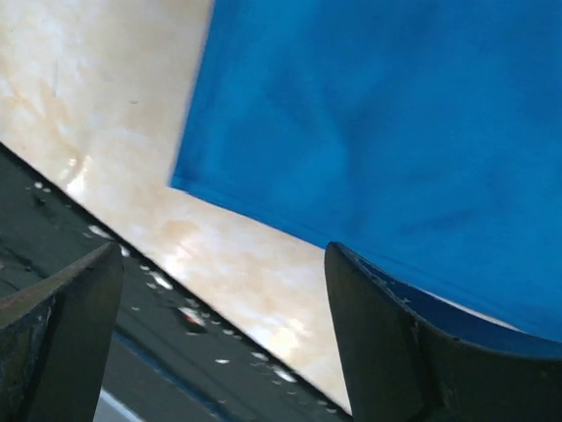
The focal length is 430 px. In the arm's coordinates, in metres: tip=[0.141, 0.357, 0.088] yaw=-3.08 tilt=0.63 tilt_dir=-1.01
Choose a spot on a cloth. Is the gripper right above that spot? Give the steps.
Cloth: pixel (417, 125)
Where the gripper would land: (271, 188)
Gap right in the picture ~ 0.063 m
Gap up in the picture ~ 0.036 m
Picture right, in the arm's axes = (cos(yaw), sin(yaw)) = (cos(-3.08), sin(-3.08)) = (-0.998, -0.062)
Picture up, in the arm's axes = (-sin(yaw), cos(yaw)) = (0.062, -0.998)
Move = gap right * picture right + gap up * picture up = 0.063 * (-0.998, -0.062) + 0.036 * (0.062, -0.998) = (-0.061, -0.040) m
Goal = tip + move = (0.141, 0.357) + (-0.061, -0.040) = (0.080, 0.317) m
Length of the move = sqrt((-0.061)**2 + (-0.040)**2) = 0.073 m
Lined up (within 0.02 m)? 0.073 >= 0.02, so no
